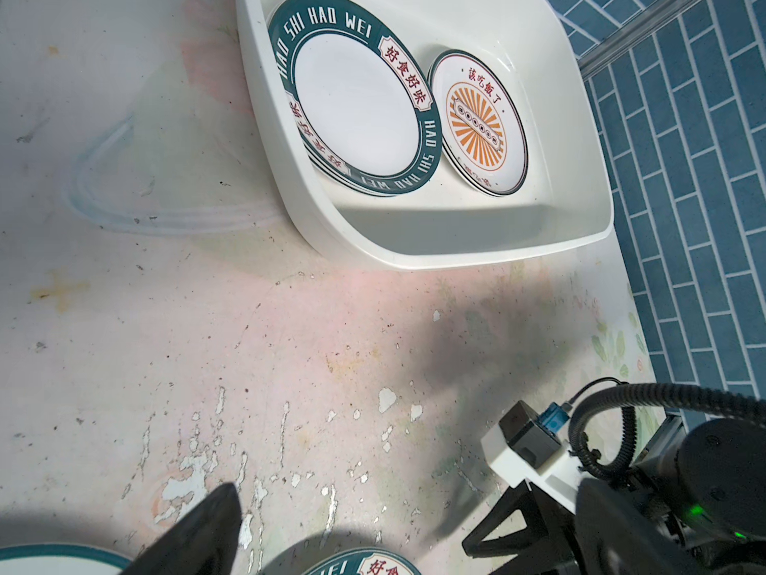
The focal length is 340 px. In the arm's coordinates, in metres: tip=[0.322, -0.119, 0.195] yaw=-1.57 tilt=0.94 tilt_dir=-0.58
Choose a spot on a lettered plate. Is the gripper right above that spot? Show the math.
Lettered plate: pixel (354, 101)
Spot straight below the gripper: (249, 432)
Gap right in the image ~ 0.052 m
Gap up in the image ~ 0.267 m
Image right, in the arm's axes = (cos(yaw), sin(yaw)) = (cos(-1.57), sin(-1.57)) = (0.001, -1.000)
Image up, in the arm's axes = (-sin(yaw), cos(yaw)) = (1.000, 0.001)
Move = gap right * image right + gap up * image up = 0.052 * (0.001, -1.000) + 0.267 * (1.000, 0.001) = (0.267, -0.052) m
Target = tip + move = (0.322, -0.119) + (0.267, -0.052) = (0.589, -0.171) m
Length of the move = sqrt(0.267**2 + (-0.052)**2) = 0.272 m
Lined up (within 0.02 m)? 0.272 >= 0.02, so no
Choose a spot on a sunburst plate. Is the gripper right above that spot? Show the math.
Sunburst plate: pixel (478, 125)
Spot straight below the gripper: (249, 432)
Gap right in the image ~ 0.226 m
Gap up in the image ~ 0.331 m
Image right, in the arm's axes = (cos(yaw), sin(yaw)) = (cos(-1.57), sin(-1.57)) = (0.001, -1.000)
Image up, in the arm's axes = (-sin(yaw), cos(yaw)) = (1.000, 0.001)
Move = gap right * image right + gap up * image up = 0.226 * (0.001, -1.000) + 0.331 * (1.000, 0.001) = (0.331, -0.226) m
Target = tip + move = (0.322, -0.119) + (0.331, -0.226) = (0.653, -0.345) m
Length of the move = sqrt(0.331**2 + (-0.226)**2) = 0.401 m
Lined up (within 0.02 m)? 0.401 >= 0.02, so no
